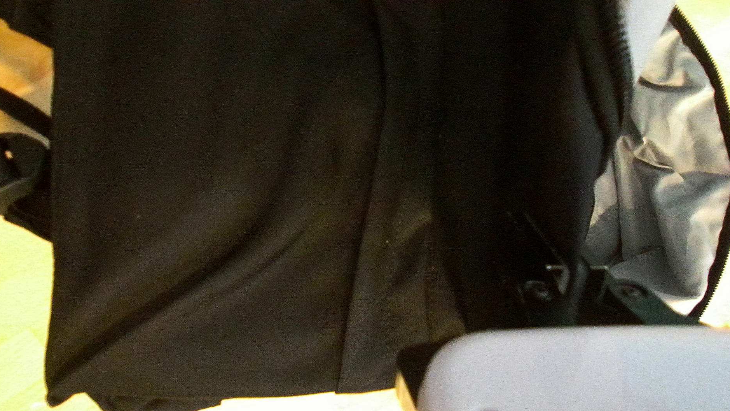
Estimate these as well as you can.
The backpack @ (228, 192) sits 7.8 in from the camera.
The surface at (395, 351) and the surface at (700, 108) differ in depth, and the closer of them is the surface at (395, 351).
The z-distance from the camera to the surface at (537, 225) is 5.6 in.
When the surface at (695, 113) and the surface at (13, 96) are compared by camera distance, the farther is the surface at (695, 113).
The z-distance from the camera to the surface at (294, 320) is 8.2 in.
